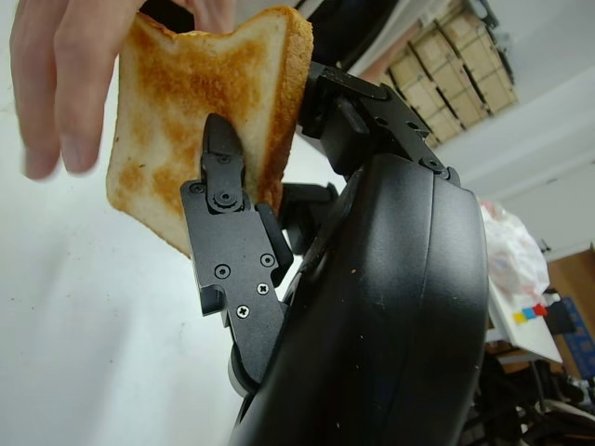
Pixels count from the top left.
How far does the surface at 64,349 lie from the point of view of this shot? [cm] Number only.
15

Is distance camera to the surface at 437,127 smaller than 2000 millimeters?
no

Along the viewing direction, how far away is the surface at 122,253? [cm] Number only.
20

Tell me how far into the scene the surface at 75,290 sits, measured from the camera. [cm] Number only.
17

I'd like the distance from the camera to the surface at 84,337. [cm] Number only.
16

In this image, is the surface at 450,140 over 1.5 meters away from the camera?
yes

